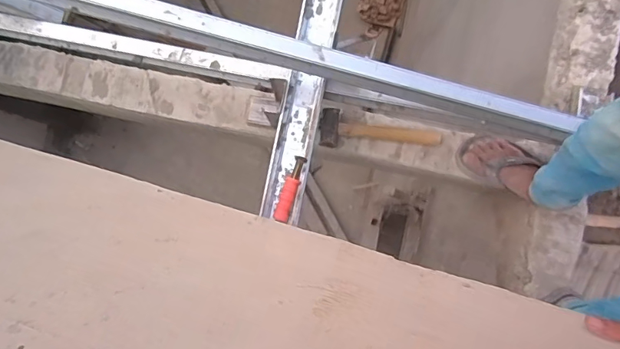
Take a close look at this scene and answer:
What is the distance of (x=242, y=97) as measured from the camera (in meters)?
1.081

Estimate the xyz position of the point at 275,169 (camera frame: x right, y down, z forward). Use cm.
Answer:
(-7.2, -0.9, 93.7)

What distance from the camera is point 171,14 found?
2.399 ft

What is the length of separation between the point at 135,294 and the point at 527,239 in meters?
0.934

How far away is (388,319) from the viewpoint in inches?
17.02

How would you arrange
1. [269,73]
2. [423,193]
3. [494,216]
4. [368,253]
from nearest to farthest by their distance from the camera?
[368,253], [269,73], [494,216], [423,193]

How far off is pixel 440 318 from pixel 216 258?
0.239 metres

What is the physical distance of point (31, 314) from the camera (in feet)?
1.149

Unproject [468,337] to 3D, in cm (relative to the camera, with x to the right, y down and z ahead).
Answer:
(15.3, 15.8, 43.5)

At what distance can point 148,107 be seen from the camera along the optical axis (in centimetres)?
109.8

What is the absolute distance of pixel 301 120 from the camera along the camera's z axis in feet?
3.066

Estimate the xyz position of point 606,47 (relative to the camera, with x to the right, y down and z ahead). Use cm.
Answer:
(68.6, -29.2, 107.8)

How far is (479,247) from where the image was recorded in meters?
1.290

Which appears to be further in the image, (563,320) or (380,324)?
(563,320)

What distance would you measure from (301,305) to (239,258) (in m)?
0.098

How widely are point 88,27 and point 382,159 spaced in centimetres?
71.7

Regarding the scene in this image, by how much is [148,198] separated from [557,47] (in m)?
1.011

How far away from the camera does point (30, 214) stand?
0.494 m

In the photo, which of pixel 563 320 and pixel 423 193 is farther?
pixel 423 193

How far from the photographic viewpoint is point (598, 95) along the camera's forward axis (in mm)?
1069

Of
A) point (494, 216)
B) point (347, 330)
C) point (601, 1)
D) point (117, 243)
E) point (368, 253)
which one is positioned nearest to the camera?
point (347, 330)

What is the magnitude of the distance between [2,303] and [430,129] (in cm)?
93.4

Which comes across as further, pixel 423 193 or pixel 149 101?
pixel 423 193
